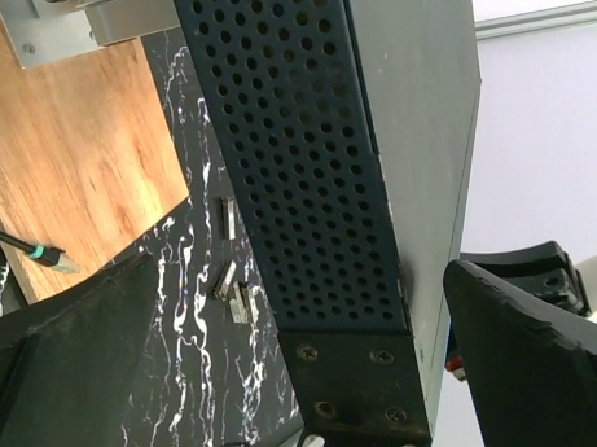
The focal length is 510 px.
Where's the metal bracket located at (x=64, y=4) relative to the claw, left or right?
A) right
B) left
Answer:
B
